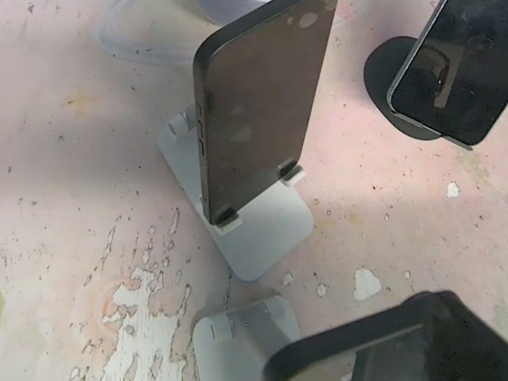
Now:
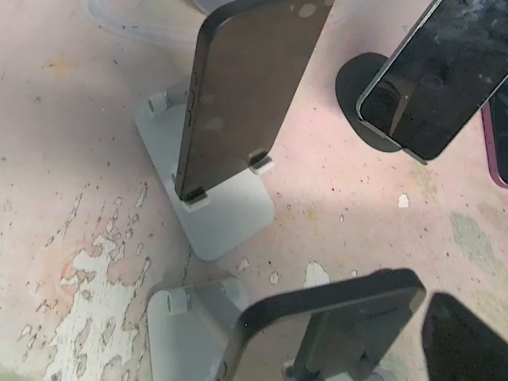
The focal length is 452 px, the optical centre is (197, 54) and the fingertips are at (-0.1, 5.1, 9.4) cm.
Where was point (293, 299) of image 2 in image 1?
[319, 341]
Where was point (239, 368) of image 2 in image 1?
out of view
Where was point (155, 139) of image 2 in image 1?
[180, 163]
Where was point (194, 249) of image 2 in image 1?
[233, 270]
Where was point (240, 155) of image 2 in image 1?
[268, 168]
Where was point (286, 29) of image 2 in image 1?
[286, 43]
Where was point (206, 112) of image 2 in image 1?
[231, 124]
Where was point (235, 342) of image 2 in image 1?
out of view
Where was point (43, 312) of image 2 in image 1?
[89, 353]
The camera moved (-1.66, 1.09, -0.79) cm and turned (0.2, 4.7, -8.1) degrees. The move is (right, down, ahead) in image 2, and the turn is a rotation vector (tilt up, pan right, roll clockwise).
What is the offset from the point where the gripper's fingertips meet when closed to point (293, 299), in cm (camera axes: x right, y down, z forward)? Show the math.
In image 1: (319, 341)
Lens distortion: small
Corrected for the turn = (319, 341) rotated by (-0.2, -4.7, 8.1) degrees = (239, 351)
Disparity in x = 239 - 293 = -54 px
Pixels from centre = 239 - 197 = 42 px
Depth = (focal length · move right - pixels from centre · move ahead) / disparity = (452 · (-1.66) - 42 · (-0.79)) / (-54) = (-750.32 - (-33.18)) / (-54) = -717.14 / (-54) = 13.3 cm
Right of the camera ≈ 2.8 cm
Down from the camera ≈ 6.7 cm
From the fingertips = (right, down, depth) - fingertips = (2.8, 6.7, 13.3) - (-0.1, 5.1, 9.4) = (2.9, 1.6, 3.9) cm
Would the fingertips close on that exact spot? no
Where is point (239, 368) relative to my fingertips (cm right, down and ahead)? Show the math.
In image 1: out of view, so can't triangulate
Depth by eye ≈ 14.8 cm
Right of the camera ≈ 1.4 cm
Down from the camera ≈ 9.6 cm
From the fingertips = (right, down, depth) - fingertips = (1.4, 9.6, 14.8) - (-0.1, 5.1, 9.4) = (1.5, 4.5, 5.4) cm
Would the fingertips close on that exact spot? no
